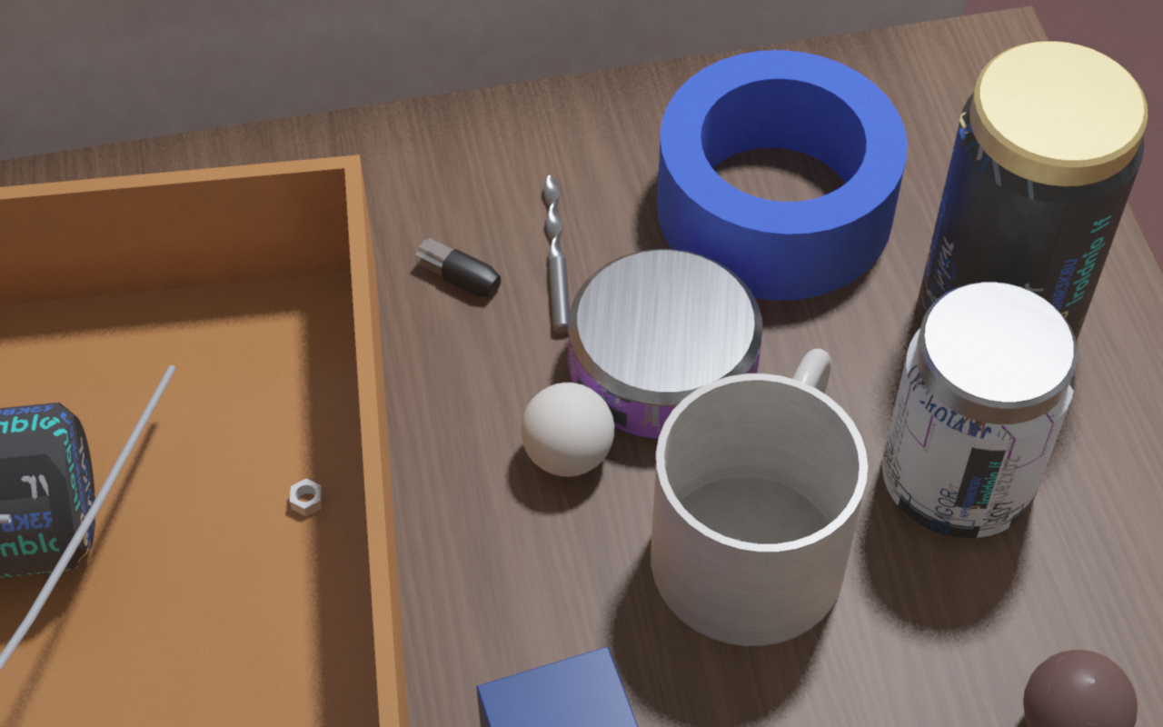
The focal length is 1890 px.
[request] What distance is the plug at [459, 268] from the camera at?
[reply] approximately 86.4 cm
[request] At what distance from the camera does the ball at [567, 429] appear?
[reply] approximately 78.5 cm
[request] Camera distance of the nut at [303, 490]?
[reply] approximately 80.3 cm
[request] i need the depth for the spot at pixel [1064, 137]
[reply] approximately 73.4 cm
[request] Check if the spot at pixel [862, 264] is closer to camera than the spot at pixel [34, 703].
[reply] no
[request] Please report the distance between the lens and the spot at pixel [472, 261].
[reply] approximately 86.6 cm
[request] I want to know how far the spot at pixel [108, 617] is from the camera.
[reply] approximately 77.2 cm
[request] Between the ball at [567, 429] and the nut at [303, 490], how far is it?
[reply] approximately 11.7 cm
